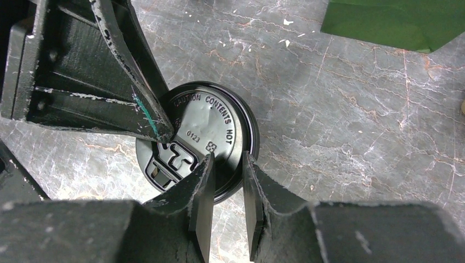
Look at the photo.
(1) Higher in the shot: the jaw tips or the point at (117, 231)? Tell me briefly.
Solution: In the shot, the jaw tips appear higher than the point at (117, 231).
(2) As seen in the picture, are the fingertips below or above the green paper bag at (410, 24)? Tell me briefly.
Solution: The fingertips appear below the green paper bag at (410, 24) in the picture.
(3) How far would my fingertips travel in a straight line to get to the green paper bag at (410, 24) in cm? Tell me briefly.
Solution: Roughly 19.9 centimeters.
